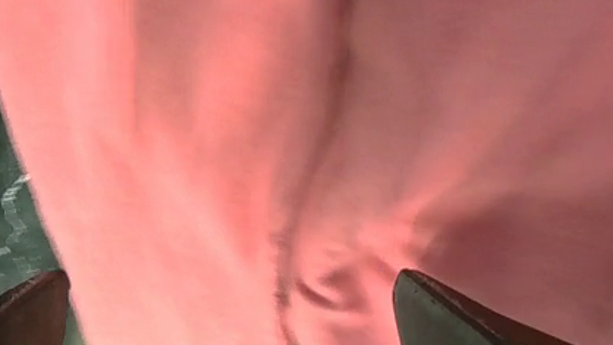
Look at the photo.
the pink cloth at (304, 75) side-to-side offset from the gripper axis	Right by 0.7 in.
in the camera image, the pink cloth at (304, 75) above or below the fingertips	Above.
